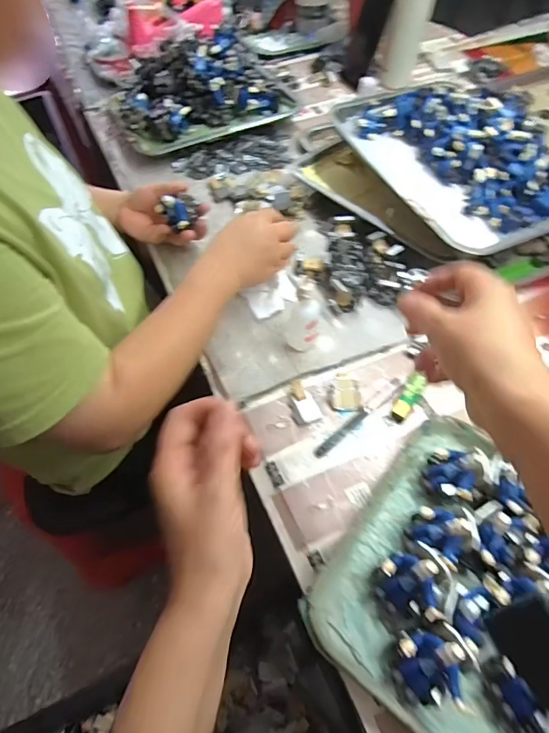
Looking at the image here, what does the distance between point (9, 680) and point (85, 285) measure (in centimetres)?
95.1

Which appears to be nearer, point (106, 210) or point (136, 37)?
point (106, 210)

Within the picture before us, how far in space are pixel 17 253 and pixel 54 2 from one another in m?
1.125

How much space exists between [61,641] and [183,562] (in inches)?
39.00

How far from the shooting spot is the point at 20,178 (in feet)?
1.377

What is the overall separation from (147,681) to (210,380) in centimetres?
32.2

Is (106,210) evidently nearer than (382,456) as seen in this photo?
No

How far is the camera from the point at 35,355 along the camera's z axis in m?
0.361

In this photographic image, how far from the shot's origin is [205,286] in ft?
1.556

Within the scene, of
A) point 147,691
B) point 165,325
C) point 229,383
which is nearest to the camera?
point 147,691

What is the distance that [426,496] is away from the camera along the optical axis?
0.430 m

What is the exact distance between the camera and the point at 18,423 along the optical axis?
0.353m

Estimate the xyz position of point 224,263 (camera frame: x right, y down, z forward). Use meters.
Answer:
(-0.055, -0.113, 0.480)

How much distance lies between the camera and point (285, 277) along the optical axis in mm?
579

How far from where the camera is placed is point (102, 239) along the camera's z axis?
22.70 inches

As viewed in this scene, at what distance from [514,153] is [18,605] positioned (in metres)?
1.293

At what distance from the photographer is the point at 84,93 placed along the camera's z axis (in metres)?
0.842

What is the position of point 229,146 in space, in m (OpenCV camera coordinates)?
(-0.077, -0.377, 0.749)

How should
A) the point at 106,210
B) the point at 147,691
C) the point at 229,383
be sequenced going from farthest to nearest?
the point at 106,210 → the point at 229,383 → the point at 147,691

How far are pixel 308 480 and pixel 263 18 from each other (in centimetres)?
106.9

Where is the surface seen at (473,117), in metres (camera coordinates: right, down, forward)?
(0.285, -0.357, 0.625)

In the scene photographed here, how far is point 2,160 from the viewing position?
1.315 ft

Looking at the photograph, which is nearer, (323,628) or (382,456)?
(323,628)
